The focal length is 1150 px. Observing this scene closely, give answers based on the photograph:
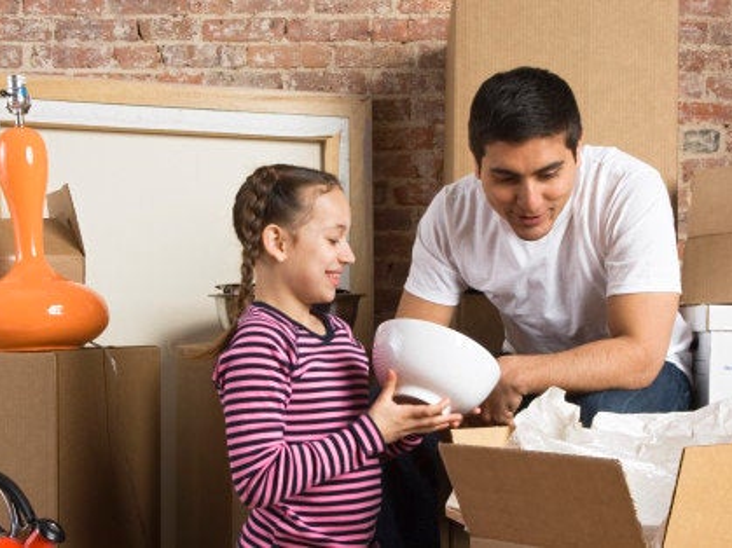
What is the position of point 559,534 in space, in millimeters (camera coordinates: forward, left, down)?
(1151, -194, 262)

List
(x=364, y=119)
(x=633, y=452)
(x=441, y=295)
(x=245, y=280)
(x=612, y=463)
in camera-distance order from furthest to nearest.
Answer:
(x=364, y=119) > (x=441, y=295) > (x=245, y=280) > (x=633, y=452) > (x=612, y=463)

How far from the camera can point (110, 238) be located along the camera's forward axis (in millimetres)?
2549

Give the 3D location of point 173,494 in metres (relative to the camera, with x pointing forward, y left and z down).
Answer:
(2.46, 0.41, 0.47)

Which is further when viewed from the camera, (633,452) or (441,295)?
(441,295)

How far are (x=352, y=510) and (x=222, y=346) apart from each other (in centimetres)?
30

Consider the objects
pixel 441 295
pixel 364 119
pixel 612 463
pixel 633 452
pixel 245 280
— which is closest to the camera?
pixel 612 463

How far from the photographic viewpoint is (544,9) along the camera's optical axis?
2357 millimetres

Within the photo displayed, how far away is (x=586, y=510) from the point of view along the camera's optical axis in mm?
1123

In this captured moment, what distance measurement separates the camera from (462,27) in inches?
92.6

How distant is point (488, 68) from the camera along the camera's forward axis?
2.35 meters

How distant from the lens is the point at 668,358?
199 centimetres

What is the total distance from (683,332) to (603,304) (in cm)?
16

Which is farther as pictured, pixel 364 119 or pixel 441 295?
pixel 364 119

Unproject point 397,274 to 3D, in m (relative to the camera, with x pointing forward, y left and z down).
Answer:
(2.73, -0.07, 0.00)

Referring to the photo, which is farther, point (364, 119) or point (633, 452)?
point (364, 119)

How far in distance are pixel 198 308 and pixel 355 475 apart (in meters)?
1.06

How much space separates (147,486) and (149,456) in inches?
2.1

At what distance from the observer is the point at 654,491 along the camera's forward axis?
1.26 meters

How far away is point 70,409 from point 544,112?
88 centimetres

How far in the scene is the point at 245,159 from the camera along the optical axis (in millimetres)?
2619

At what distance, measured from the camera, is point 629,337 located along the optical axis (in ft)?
5.98

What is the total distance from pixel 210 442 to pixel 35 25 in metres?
1.10
